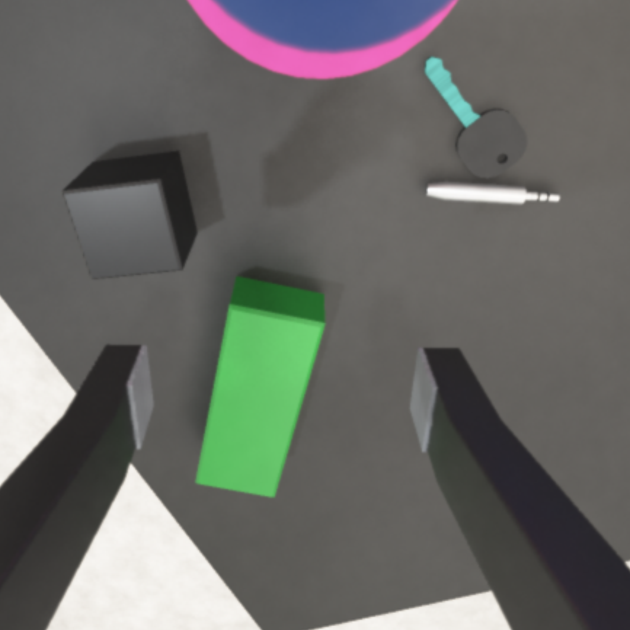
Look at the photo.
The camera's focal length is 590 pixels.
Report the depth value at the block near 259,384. Depth: 9.9 in.
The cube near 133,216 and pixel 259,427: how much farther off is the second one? That's about 2.5 in.
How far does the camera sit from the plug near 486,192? 8.9 in or so.
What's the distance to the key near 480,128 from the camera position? The depth is 8.5 in.
